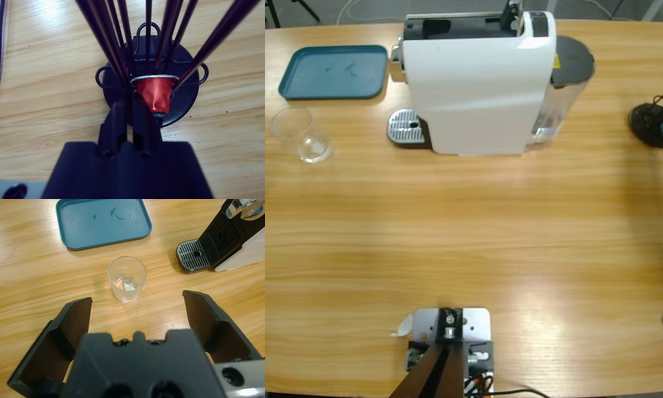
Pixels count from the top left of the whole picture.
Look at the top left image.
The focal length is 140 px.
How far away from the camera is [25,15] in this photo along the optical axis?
0.208 meters

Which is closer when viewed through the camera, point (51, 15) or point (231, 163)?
point (231, 163)

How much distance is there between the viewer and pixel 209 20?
0.186 meters

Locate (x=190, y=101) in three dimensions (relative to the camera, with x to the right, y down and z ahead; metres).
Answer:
(0.065, 0.002, 0.165)

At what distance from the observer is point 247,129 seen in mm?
161

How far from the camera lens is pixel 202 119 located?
0.166m

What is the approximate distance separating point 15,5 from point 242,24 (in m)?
0.314

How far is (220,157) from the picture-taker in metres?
0.158

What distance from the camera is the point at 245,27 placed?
0.594 feet

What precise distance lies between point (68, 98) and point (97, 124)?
2.01 inches

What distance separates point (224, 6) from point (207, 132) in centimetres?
15.8

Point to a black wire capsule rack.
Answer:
[182, 101]

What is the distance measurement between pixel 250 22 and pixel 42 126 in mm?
287

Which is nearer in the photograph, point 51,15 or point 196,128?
point 196,128

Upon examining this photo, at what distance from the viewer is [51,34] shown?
0.653 ft

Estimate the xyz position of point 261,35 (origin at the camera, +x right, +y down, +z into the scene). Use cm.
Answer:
(15.4, -7.6, 17.8)

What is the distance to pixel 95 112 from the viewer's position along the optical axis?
177mm
